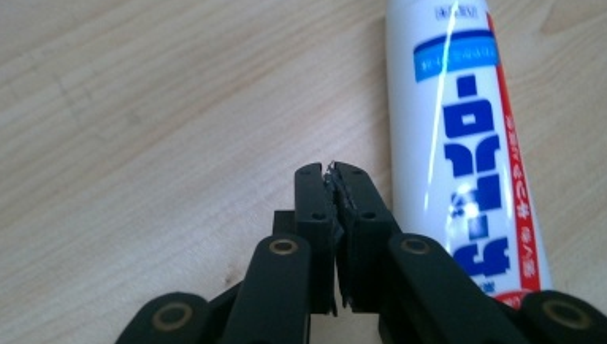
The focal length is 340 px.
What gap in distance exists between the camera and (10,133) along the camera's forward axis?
0.14m

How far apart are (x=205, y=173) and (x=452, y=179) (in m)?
0.09

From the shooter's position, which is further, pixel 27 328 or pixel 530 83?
pixel 530 83

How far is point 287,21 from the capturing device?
0.17 meters

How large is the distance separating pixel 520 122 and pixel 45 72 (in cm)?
21.6

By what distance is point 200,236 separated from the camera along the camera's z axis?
0.436ft

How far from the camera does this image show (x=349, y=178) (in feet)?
0.30

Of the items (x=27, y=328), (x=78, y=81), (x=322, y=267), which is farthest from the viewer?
(x=78, y=81)

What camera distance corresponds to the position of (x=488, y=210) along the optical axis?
0.384 ft

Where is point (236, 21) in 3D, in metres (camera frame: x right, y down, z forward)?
(-0.032, -0.073, 0.164)

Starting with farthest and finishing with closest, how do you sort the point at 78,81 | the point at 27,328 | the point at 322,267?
the point at 78,81 > the point at 27,328 > the point at 322,267

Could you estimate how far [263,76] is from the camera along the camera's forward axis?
15.6cm

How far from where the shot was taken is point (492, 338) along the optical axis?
1.94 inches

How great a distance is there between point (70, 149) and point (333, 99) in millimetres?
115

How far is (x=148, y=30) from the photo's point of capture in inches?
6.32

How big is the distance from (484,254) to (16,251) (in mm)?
171

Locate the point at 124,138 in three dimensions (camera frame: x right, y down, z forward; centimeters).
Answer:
(-7.7, -1.4, 14.3)

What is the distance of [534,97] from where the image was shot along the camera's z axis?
16.0cm

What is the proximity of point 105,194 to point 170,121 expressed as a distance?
0.04 m

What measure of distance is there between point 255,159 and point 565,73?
0.491ft

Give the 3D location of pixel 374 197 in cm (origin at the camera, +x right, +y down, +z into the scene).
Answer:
(1.7, 0.6, 8.4)

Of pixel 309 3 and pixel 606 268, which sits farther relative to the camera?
pixel 309 3

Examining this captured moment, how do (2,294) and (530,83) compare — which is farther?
(530,83)
